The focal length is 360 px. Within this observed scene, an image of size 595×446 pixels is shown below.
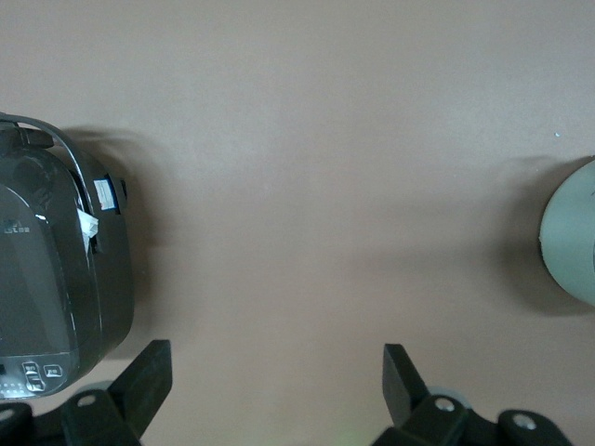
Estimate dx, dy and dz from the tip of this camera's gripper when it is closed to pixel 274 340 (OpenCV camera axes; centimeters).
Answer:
(-3.6, 14.2, 48.2)

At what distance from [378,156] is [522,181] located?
0.24m

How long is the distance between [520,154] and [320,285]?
1.282 ft

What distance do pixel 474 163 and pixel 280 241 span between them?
344 millimetres

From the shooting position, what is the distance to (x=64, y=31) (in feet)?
1.89

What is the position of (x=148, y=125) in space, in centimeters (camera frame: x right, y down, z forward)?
(-25.2, -16.8, 59.4)

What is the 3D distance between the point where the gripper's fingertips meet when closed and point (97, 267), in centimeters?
41.6

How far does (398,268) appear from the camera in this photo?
24.21 inches

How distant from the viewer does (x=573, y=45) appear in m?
0.55

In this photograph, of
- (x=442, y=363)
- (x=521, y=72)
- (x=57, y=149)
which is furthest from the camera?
(x=442, y=363)

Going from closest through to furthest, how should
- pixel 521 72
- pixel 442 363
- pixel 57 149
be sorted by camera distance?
pixel 57 149, pixel 521 72, pixel 442 363

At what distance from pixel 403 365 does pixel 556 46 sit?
63.9 centimetres

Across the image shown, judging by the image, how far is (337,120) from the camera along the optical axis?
581mm

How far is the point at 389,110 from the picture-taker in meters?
0.57

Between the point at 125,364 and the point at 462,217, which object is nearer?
the point at 462,217

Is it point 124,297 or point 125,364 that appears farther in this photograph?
point 125,364

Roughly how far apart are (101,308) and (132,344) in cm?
19.6

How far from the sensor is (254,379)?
660 mm

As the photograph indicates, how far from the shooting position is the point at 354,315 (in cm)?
63.1

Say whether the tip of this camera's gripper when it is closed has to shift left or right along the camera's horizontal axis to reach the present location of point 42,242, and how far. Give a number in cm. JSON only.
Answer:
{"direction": "left", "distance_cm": 30.3}

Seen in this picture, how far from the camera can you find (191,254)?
62.7 cm

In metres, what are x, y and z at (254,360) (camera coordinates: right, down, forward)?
(-0.084, 0.242, 0.654)

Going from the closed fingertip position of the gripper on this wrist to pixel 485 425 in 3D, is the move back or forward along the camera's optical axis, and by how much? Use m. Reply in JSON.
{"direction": "back", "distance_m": 0.061}

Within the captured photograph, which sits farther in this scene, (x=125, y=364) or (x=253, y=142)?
(x=125, y=364)

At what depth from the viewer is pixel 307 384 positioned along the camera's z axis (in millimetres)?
657

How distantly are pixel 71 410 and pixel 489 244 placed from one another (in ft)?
2.07

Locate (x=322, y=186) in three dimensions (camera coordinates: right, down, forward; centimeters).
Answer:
(3.6, -6.7, 59.8)
